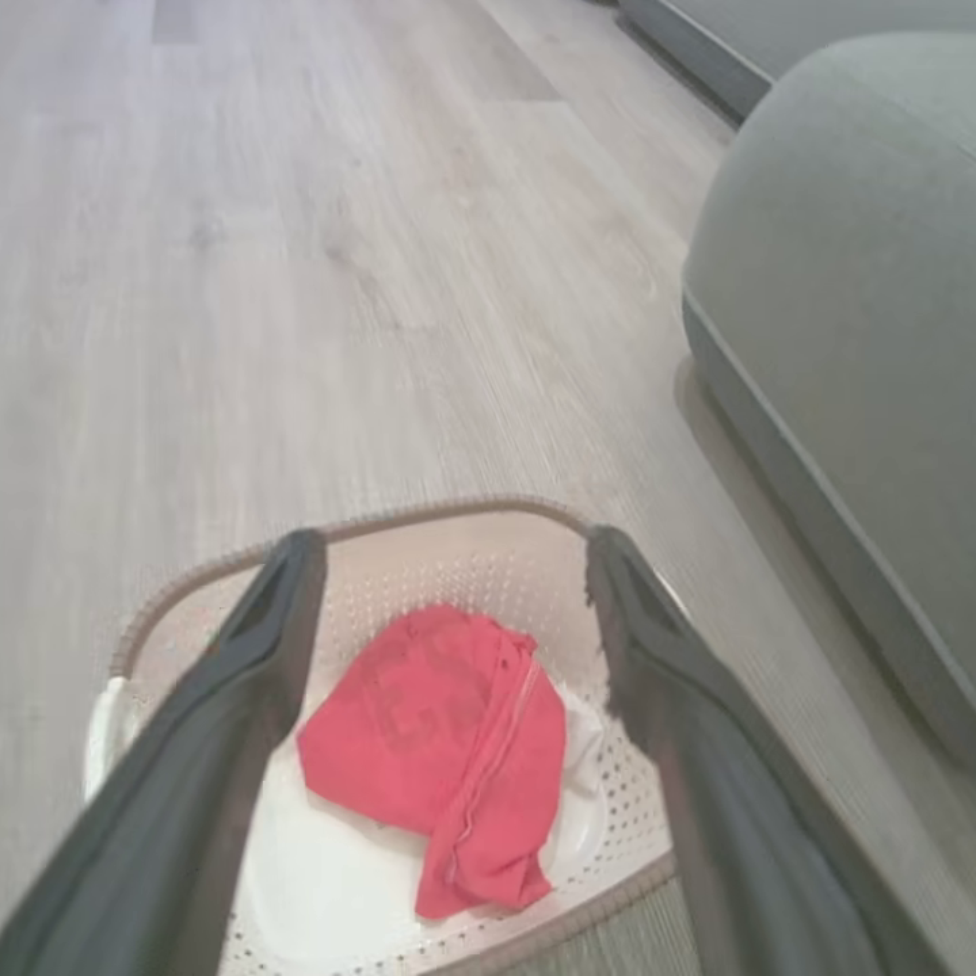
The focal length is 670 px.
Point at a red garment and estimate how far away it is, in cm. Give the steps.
Location: (434, 734)
Endpoints: (364, 648), (539, 849)
Size in the image = sqrt((539 - 364)**2 + (849 - 648)**2) = 267 px
Actual size ~ 16.8 cm
Depth = focal length * actual size / size in the image = 670 * 16.8 / 267 = 42.2 cm
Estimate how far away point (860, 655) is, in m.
0.546
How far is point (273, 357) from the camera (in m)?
0.714
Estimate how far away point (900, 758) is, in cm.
49.3
